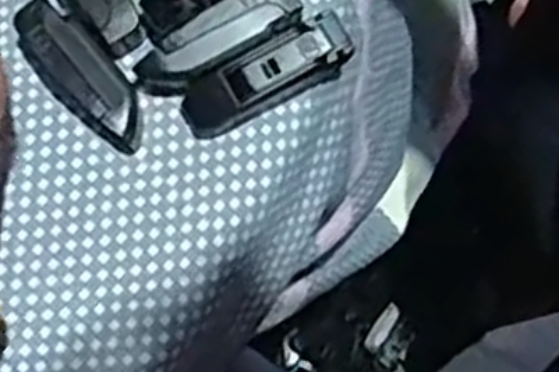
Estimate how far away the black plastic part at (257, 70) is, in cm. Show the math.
Endpoints: (182, 119), (348, 33)
Real span ≈ 5.9 cm
Apparent span = √((348 − 182)² + (119 − 33)²) = 187 px
Focal length ≈ 990 px
Distance from the camera = focal length × real span ÷ apparent span = 990 × 5.9 ÷ 187 = 31.2 cm
